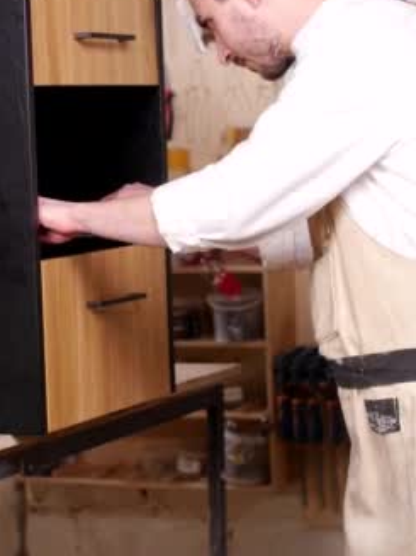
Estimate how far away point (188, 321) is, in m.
5.395
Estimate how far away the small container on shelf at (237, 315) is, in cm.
527.0
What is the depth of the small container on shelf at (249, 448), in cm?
537.9
